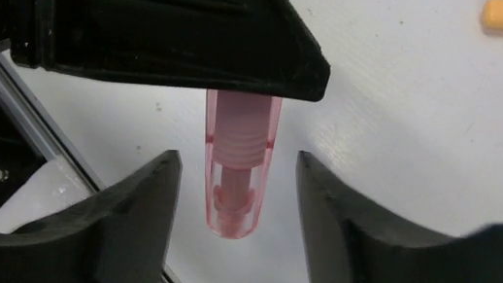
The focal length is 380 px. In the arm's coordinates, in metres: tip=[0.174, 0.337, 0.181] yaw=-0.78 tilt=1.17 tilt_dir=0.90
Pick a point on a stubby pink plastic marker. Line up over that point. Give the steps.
Stubby pink plastic marker: pixel (241, 120)
Where the gripper would land: (236, 161)
Error right in the image ≈ 0.008 m
Error up in the image ≈ 0.011 m
Image right, in the arm's axes = (cos(yaw), sin(yaw)) = (cos(-0.78), sin(-0.78)) = (0.711, -0.703)
Image up, in the arm's axes = (-sin(yaw), cos(yaw)) = (0.703, 0.711)
Move = error right · image right + error up · image up = 0.008 · (0.711, -0.703) + 0.011 · (0.703, 0.711) = (0.013, 0.002) m
New position = tip + move = (0.174, 0.337) + (0.013, 0.002) = (0.187, 0.339) m
Length of the move = √(0.013² + 0.002²) = 0.013 m
Lined up before moving (within 0.02 m)? 0.013 < 0.02, so yes
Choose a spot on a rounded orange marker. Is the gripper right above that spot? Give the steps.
Rounded orange marker: pixel (502, 13)
Where the gripper would land: (236, 161)
Error right in the image ≈ 0.162 m
Error up in the image ≈ 0.129 m
Image right, in the arm's axes = (cos(yaw), sin(yaw)) = (cos(-0.78), sin(-0.78)) = (0.711, -0.703)
Image up, in the arm's axes = (-sin(yaw), cos(yaw)) = (0.703, 0.711)
Move = error right · image right + error up · image up = 0.162 · (0.711, -0.703) + 0.129 · (0.703, 0.711) = (0.206, -0.022) m
New position = tip + move = (0.174, 0.337) + (0.206, -0.022) = (0.380, 0.315) m
Length of the move = √(0.206² + (-0.022)²) = 0.207 m
Lined up (within 0.02 m)? 0.207 ≥ 0.02, so no
